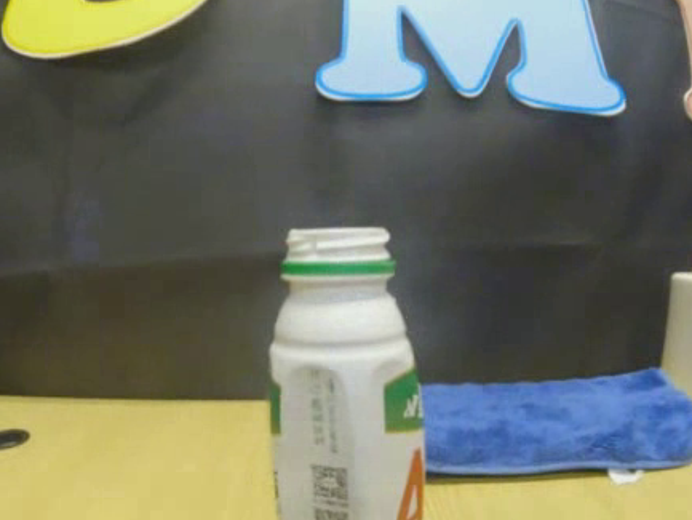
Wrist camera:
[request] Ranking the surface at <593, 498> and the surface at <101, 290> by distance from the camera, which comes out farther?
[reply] My answer is the surface at <101, 290>.
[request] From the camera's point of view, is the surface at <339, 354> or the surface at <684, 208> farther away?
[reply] That's the surface at <684, 208>.
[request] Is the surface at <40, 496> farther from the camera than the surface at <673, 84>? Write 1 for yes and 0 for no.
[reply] 0
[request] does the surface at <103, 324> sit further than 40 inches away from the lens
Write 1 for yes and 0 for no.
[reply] 0
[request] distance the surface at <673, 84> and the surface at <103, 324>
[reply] Estimated: 32.1 inches.
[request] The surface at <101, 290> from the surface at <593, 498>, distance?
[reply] Close to 21.7 inches.
